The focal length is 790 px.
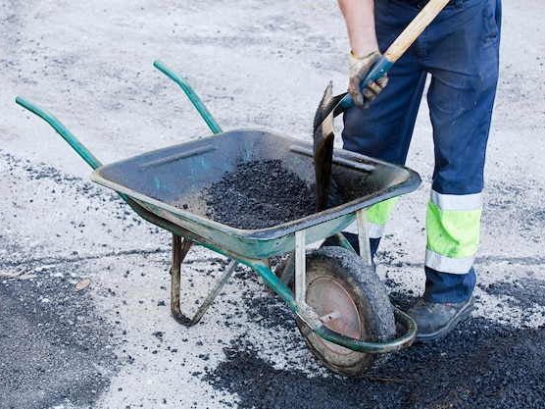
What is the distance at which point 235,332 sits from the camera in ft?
11.4

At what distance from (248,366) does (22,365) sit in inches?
36.9

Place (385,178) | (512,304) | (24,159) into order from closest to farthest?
1. (385,178)
2. (512,304)
3. (24,159)

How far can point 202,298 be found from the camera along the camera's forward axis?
3721mm

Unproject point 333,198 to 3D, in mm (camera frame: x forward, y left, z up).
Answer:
(3321, -259, 25)

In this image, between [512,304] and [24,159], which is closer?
[512,304]

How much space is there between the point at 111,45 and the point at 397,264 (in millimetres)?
3514

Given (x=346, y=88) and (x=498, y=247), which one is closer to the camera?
(x=498, y=247)

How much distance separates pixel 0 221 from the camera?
4.27 m

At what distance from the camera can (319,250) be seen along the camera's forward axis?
303 centimetres

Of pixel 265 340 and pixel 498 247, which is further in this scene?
pixel 498 247

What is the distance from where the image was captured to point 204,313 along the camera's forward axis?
347 centimetres

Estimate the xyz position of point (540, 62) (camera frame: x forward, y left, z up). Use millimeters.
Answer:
(6428, -2200, 1166)

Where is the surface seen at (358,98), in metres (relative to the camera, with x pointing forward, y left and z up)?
(2.91, -0.32, 0.39)

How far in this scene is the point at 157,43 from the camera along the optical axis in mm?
6487

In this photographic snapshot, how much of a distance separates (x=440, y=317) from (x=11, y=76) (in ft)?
13.0

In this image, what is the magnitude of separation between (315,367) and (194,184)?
0.95 meters

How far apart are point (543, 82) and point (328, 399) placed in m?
3.96

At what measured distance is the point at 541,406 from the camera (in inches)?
115

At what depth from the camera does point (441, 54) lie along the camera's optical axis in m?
3.18

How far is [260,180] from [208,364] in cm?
82

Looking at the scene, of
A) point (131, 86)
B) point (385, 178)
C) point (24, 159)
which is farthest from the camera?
point (131, 86)

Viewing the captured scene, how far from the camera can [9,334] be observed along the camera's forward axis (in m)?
3.43
